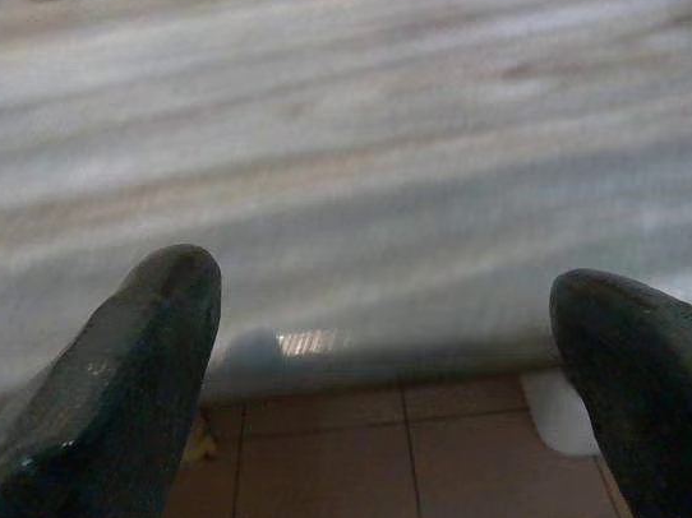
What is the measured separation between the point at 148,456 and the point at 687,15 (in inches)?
10.47

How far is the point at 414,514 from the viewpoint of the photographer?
79.4 centimetres

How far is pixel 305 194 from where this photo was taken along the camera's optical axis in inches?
6.41

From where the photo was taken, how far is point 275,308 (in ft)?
0.436

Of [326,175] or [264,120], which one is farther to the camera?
[264,120]

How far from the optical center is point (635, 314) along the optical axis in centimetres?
7.5

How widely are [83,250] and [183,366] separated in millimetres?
96

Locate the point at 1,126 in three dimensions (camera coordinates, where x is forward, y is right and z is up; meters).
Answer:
(0.220, -0.147, 0.056)

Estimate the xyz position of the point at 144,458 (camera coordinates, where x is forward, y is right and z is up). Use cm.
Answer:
(6.8, -2.6, -2.6)

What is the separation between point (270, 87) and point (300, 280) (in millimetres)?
112

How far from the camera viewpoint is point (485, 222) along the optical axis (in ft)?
0.474

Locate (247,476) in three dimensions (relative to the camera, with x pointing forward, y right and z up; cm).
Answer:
(84.8, -16.0, -35.4)

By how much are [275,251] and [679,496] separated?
0.108 meters

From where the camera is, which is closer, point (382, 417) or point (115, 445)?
point (115, 445)

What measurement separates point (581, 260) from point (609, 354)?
0.056m

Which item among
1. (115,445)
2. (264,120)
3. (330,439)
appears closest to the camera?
(115,445)

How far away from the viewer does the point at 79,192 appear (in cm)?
17.9

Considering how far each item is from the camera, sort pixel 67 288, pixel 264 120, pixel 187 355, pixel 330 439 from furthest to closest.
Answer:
pixel 330 439 > pixel 264 120 > pixel 67 288 > pixel 187 355

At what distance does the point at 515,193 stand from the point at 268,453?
0.812m

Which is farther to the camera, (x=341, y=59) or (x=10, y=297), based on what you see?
(x=341, y=59)

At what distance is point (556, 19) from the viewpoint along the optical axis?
0.755 feet

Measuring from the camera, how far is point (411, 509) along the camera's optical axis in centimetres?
79.7

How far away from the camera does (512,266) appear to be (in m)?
0.133
